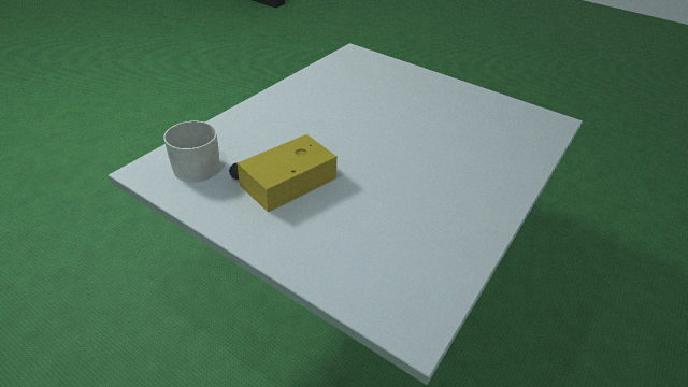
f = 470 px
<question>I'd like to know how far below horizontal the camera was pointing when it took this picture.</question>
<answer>40°</answer>
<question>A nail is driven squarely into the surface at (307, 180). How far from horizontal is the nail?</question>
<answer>0°</answer>
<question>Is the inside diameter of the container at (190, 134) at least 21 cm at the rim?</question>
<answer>No</answer>
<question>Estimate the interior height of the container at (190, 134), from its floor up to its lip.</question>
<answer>10 cm</answer>
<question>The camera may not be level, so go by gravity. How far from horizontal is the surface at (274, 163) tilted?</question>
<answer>0°</answer>
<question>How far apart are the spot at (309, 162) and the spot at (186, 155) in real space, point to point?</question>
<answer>29 cm</answer>
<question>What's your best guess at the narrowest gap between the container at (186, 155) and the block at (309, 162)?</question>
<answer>7 cm</answer>
